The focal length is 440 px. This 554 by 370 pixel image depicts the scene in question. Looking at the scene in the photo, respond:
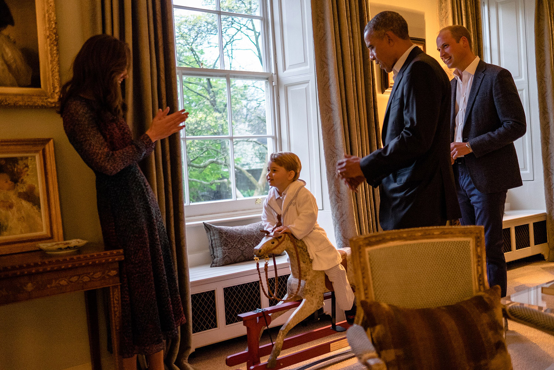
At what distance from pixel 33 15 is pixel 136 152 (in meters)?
1.05

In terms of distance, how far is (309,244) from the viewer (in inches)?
88.8

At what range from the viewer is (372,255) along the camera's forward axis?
141 cm

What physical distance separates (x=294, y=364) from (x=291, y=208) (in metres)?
0.93

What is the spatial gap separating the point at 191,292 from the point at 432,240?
5.50 ft

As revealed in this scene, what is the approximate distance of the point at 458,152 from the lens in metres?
2.65

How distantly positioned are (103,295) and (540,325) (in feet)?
6.85

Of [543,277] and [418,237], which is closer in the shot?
[418,237]

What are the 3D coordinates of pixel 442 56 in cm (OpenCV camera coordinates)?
(105, -81, 283)

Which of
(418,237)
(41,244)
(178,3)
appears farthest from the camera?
(178,3)

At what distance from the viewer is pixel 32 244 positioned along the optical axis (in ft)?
7.41

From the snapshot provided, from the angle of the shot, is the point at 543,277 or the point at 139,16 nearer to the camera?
the point at 139,16

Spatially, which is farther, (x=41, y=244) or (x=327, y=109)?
(x=327, y=109)

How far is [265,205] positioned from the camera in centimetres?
242

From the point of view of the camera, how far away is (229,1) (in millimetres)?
3473

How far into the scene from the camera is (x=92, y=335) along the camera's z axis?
91.9 inches

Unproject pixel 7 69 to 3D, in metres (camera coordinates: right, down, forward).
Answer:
(-1.38, -0.59, 2.27)

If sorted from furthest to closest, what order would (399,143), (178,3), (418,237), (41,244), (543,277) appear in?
(543,277), (178,3), (41,244), (399,143), (418,237)

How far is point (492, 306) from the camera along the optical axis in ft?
4.48

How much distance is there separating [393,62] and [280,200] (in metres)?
0.89

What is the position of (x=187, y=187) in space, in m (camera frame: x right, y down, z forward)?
(-0.65, 0.01, 3.25)

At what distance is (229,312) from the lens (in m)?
2.83

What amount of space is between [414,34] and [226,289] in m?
3.00
